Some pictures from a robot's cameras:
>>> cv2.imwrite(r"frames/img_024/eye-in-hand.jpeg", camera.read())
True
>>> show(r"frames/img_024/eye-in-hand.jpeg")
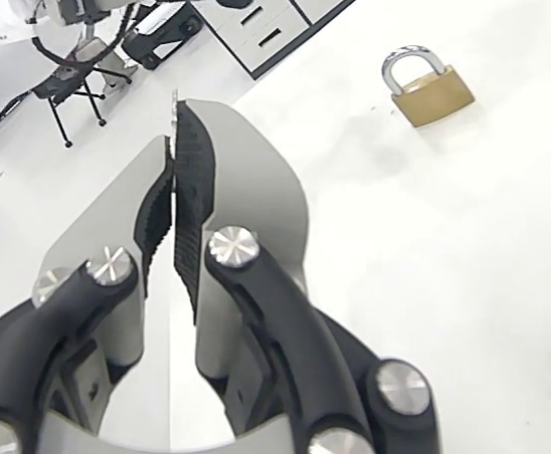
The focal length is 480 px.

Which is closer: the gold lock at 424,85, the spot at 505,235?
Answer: The spot at 505,235
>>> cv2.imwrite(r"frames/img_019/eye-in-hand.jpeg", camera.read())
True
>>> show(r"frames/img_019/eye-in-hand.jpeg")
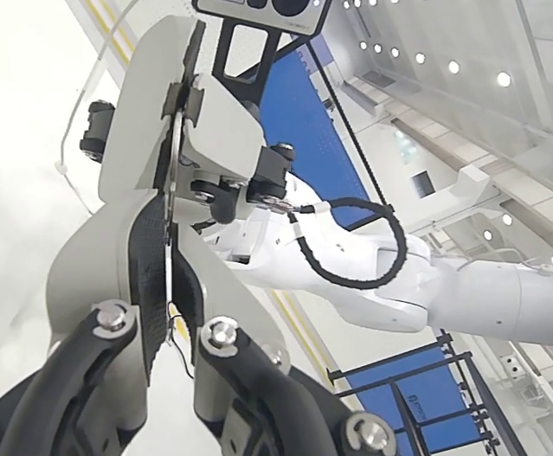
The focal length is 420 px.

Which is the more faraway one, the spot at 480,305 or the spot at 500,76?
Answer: The spot at 500,76
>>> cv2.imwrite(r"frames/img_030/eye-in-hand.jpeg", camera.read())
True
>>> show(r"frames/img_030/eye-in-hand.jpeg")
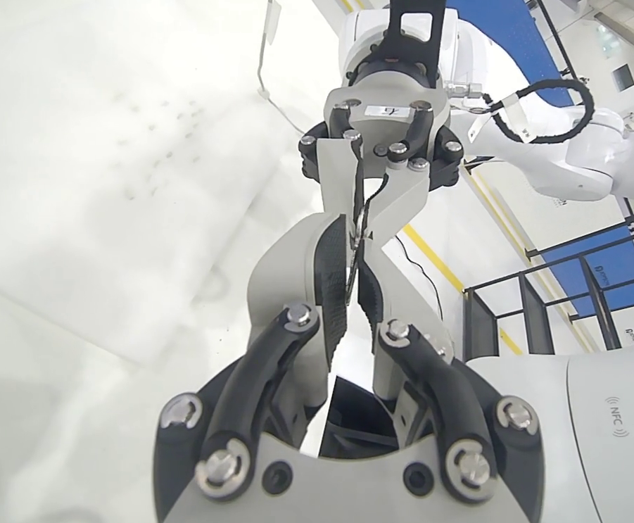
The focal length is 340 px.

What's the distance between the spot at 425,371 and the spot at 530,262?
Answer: Approximately 4.329 m
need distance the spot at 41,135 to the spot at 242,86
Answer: Approximately 0.206 m
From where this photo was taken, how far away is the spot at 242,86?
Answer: Approximately 0.360 m
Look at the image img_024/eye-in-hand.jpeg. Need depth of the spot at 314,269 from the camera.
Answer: Approximately 0.371 m
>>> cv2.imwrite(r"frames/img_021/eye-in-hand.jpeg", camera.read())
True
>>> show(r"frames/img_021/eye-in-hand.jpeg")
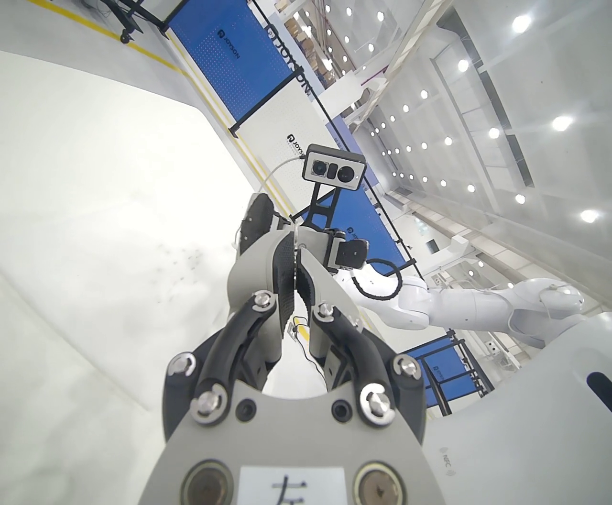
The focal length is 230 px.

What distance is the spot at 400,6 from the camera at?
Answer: Approximately 3.531 m
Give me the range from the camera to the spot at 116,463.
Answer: Approximately 0.166 m
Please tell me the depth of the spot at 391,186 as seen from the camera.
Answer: Approximately 6.843 m
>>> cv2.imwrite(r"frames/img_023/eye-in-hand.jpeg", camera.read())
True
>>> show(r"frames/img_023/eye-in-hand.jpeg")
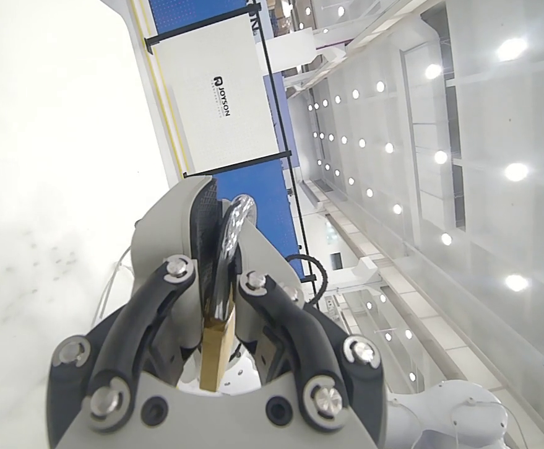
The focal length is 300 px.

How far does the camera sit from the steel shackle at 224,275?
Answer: Approximately 0.117 m
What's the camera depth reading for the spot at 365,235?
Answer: Approximately 7.114 m
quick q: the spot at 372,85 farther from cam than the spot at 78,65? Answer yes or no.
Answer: Yes
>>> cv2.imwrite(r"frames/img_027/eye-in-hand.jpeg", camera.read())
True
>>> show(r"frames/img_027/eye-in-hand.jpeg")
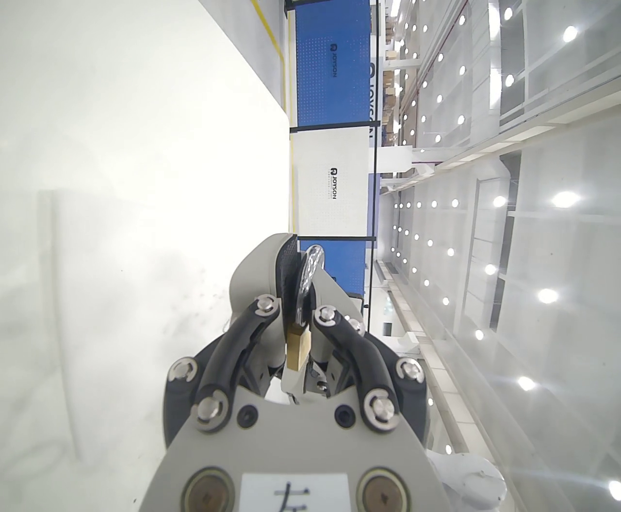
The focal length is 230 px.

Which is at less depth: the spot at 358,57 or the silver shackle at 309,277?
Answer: The silver shackle at 309,277
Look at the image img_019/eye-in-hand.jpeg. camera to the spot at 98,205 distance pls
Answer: Approximately 0.441 m
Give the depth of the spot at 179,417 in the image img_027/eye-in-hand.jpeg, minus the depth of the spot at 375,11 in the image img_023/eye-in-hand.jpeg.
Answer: -4.593 m
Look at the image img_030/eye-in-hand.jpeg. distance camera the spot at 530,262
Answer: Approximately 3.651 m
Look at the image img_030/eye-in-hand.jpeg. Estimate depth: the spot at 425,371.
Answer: Approximately 0.078 m
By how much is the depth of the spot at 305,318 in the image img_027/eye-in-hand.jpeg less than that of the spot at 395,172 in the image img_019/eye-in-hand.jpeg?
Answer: 6.672 m
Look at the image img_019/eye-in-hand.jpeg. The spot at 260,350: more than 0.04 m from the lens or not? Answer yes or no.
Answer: Yes
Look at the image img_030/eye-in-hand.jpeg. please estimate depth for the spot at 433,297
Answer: Approximately 2.014 m
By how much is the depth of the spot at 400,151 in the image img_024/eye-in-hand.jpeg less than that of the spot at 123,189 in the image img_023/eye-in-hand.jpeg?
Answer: 0.062 m
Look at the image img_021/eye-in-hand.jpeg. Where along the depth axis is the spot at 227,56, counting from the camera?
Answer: Approximately 2.593 m
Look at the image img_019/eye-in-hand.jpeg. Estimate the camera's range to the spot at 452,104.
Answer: Approximately 6.768 m
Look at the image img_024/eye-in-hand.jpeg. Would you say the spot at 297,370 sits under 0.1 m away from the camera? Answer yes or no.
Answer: Yes
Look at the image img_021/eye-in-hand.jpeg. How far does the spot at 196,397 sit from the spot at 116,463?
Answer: Approximately 0.207 m
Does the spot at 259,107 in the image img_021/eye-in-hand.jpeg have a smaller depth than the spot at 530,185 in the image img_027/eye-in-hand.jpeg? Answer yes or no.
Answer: Yes
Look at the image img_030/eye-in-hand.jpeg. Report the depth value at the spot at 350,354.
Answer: Approximately 0.365 m
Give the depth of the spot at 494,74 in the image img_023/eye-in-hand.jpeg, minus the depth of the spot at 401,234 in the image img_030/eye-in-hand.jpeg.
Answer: 1.830 m
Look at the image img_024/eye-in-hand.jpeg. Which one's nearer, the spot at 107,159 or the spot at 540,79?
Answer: The spot at 540,79
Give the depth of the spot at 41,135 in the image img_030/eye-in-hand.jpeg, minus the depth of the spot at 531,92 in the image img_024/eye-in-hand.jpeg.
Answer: -0.128 m
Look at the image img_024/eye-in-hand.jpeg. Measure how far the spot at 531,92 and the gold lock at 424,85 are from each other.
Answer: Approximately 0.061 m
